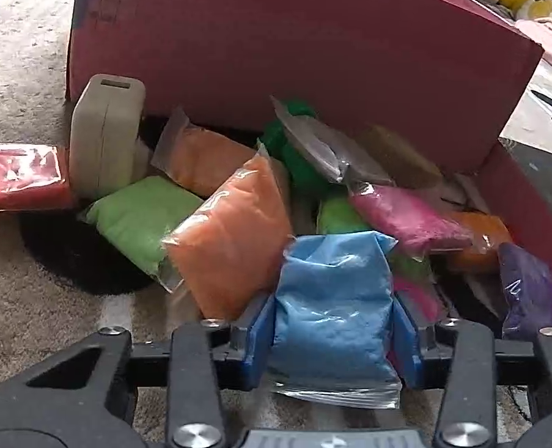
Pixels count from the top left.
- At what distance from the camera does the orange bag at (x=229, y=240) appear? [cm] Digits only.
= 14.9
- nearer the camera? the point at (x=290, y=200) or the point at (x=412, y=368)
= point at (x=412, y=368)
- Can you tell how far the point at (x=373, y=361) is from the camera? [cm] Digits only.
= 12.9
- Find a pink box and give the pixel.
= (x=299, y=29)
